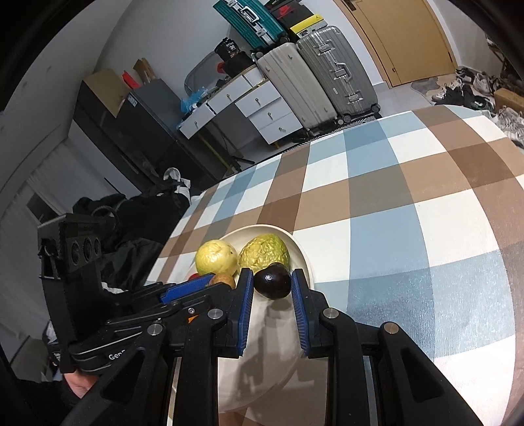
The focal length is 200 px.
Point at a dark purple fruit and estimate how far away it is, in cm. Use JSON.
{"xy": [272, 284], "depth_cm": 11.5}
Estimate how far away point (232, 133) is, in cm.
204.4
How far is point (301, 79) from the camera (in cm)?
113.1
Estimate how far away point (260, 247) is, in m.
0.161
